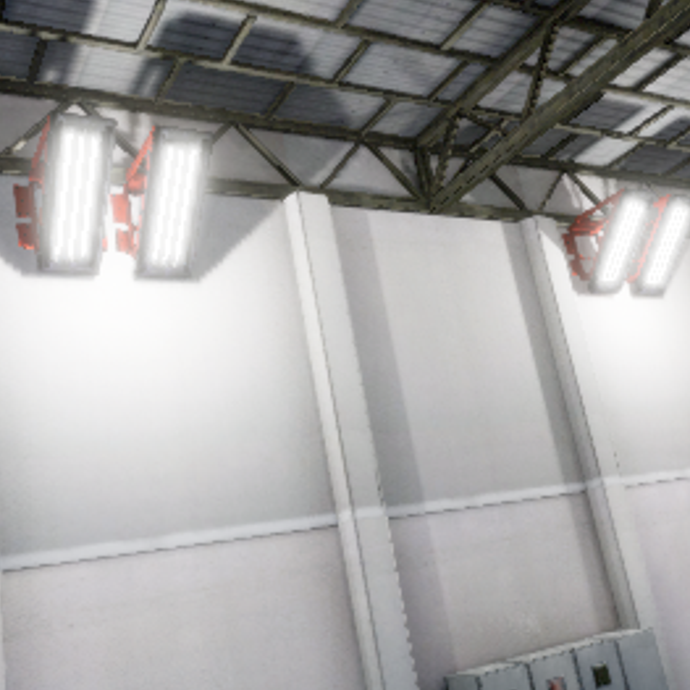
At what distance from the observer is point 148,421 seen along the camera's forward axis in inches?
340

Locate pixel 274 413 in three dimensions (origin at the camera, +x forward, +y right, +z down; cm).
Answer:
(938, -79, 77)

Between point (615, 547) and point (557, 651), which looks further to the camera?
point (615, 547)

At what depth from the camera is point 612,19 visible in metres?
10.0

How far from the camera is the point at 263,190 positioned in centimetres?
1030

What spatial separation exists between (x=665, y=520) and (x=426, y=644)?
14.8ft

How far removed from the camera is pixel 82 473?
814cm

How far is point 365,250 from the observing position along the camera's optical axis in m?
10.8

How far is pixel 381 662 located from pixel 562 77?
24.7 ft

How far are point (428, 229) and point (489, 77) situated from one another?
2110mm

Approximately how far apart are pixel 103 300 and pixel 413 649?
16.6 feet

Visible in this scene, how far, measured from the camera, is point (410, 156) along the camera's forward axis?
1182cm

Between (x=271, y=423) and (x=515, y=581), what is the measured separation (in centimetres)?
366

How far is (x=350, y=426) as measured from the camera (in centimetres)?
954

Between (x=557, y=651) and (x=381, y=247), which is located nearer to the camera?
(x=557, y=651)

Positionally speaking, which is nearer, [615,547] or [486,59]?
[486,59]

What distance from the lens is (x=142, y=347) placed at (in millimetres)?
8869

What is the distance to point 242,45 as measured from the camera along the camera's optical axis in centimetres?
929

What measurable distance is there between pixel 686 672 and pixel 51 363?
9007mm

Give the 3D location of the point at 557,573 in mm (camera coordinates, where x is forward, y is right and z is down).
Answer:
(10611, 2700, 2902)

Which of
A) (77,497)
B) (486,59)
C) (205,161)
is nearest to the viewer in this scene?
(77,497)

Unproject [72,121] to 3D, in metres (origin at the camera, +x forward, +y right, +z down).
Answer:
(7.98, -2.58, -2.10)

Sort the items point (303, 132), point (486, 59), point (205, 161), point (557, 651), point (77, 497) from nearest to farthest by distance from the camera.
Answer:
point (77, 497) < point (205, 161) < point (557, 651) < point (486, 59) < point (303, 132)
